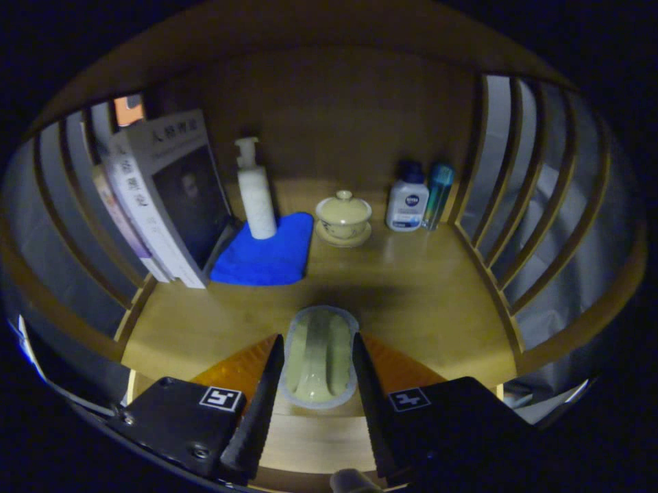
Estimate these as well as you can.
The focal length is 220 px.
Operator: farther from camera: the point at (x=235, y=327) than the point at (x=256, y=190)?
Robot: no
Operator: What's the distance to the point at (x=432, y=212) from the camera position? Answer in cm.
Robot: approximately 37.2 cm
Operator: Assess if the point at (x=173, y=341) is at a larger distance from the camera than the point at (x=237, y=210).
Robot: no
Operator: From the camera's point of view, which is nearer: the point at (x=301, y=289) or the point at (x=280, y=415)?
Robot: the point at (x=280, y=415)
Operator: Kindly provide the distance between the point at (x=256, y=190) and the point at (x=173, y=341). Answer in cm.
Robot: approximately 27.4 cm
